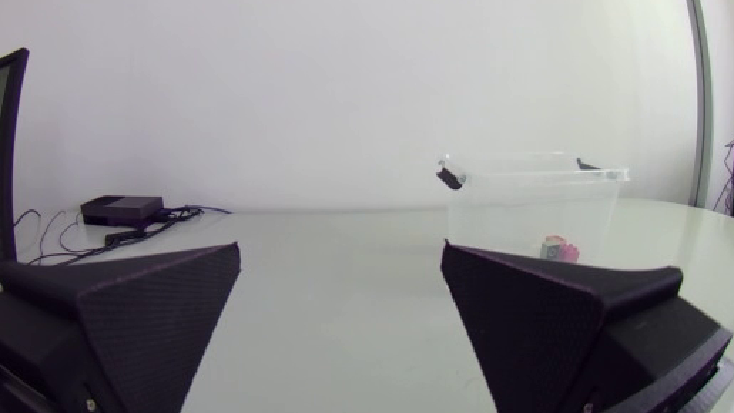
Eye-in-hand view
Do you think the container at pixel (x=540, y=200) or the black box at pixel (x=123, y=207) is closer to the camera?
(A) the black box
(B) the container
B
Compute the depth of the spot at pixel (x=280, y=306) in camera coordinates.
(A) 146.5 cm
(B) 78.1 cm
(C) 274.7 cm
(D) 41.6 cm
D
Which is the more distant of the spot at pixel (x=292, y=254) and the spot at pixel (x=439, y=26)?
(A) the spot at pixel (x=439, y=26)
(B) the spot at pixel (x=292, y=254)
A
Now determine: the spot at pixel (x=498, y=110) or the spot at pixel (x=103, y=237), which is farther from the camera?
(A) the spot at pixel (x=498, y=110)
(B) the spot at pixel (x=103, y=237)
A
Say the depth of the spot at pixel (x=341, y=241).
(A) 39.3 cm
(B) 63.7 cm
B
How far does the spot at pixel (x=426, y=353) lie from the point of view of this shot?
(A) 46.8 cm
(B) 32.9 cm
B
Any idea how far the spot at pixel (x=439, y=26) is from the container at pixel (x=540, y=200)?
(A) 53.0 cm
(B) 104.2 cm
(C) 13.8 cm
(D) 27.0 cm
A
